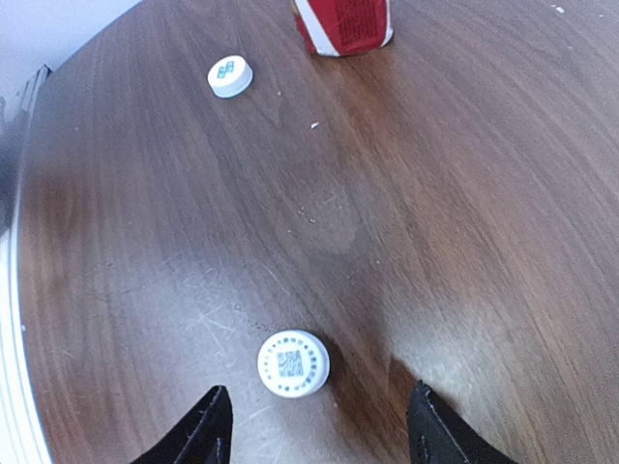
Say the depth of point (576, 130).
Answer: Around 5.7 in
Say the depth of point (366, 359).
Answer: Around 5.3 in
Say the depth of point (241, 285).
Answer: Around 6.3 in
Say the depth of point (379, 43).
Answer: Around 7.3 in
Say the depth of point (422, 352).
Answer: Around 5.1 in
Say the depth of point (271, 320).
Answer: Around 5.9 in
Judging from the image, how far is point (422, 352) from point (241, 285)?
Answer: Around 3.6 in
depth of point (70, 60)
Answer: Around 12.9 in
